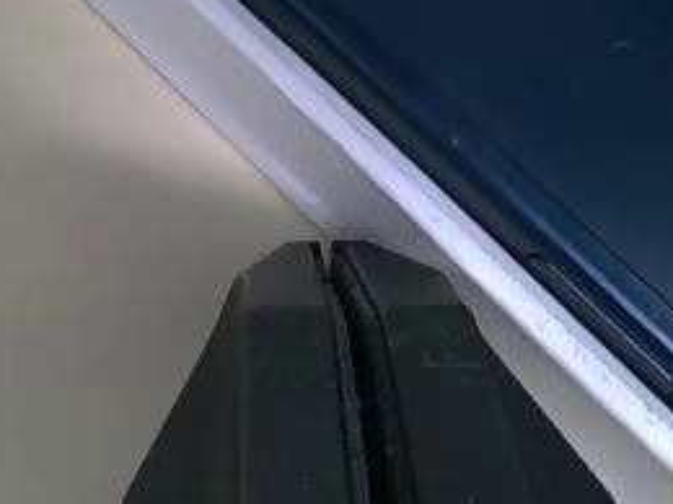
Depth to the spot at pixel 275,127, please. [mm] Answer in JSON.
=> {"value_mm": 96}
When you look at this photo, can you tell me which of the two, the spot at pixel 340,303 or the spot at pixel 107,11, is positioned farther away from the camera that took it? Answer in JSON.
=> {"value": "spot at pixel 107,11"}
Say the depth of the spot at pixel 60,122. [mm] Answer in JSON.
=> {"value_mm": 102}
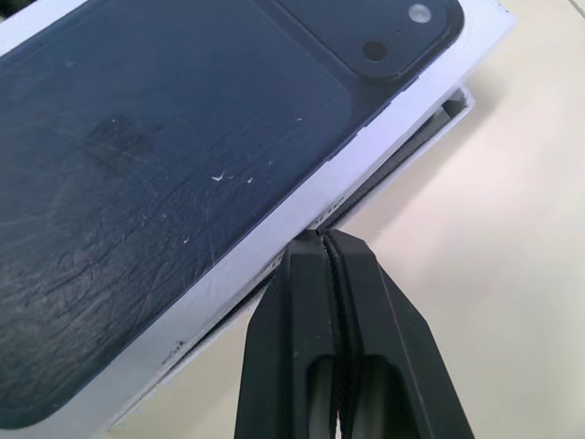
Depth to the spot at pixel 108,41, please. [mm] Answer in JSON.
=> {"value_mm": 99}
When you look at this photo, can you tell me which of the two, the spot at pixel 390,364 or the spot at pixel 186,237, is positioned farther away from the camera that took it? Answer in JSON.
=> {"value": "spot at pixel 186,237"}
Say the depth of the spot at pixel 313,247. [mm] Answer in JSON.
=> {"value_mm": 86}
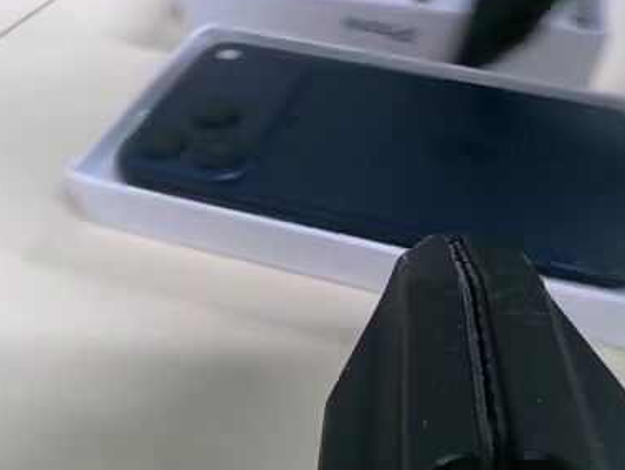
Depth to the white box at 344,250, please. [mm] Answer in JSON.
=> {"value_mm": 177}
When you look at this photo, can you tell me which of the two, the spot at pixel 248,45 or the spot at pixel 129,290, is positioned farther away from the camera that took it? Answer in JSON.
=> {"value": "spot at pixel 248,45"}
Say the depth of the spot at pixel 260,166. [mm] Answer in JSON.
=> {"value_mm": 194}
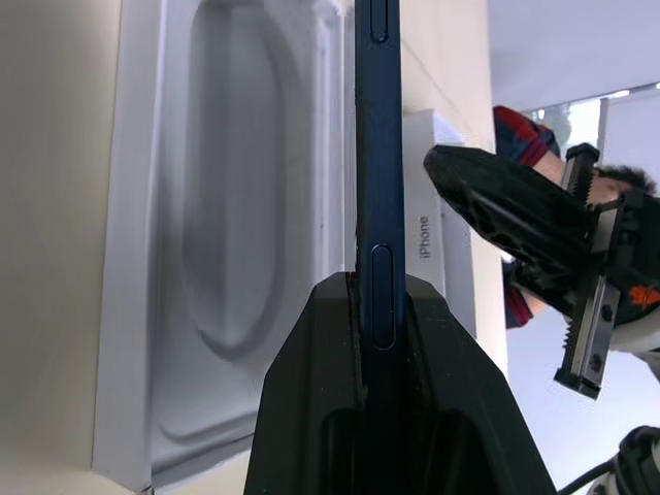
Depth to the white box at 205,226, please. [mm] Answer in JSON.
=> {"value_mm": 138}
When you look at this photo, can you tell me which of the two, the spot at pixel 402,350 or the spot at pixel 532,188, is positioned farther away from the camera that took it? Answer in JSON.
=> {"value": "spot at pixel 532,188"}
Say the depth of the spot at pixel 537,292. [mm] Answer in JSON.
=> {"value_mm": 185}
